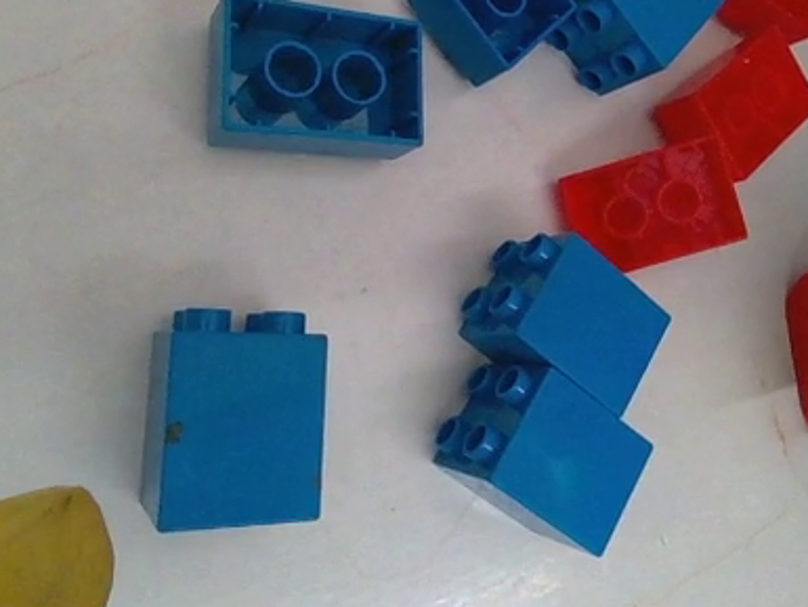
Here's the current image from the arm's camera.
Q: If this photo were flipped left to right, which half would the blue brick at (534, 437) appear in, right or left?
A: left
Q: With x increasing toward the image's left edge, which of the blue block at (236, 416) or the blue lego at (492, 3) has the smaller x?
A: the blue lego
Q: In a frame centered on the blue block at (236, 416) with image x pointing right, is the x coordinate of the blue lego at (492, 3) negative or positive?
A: positive
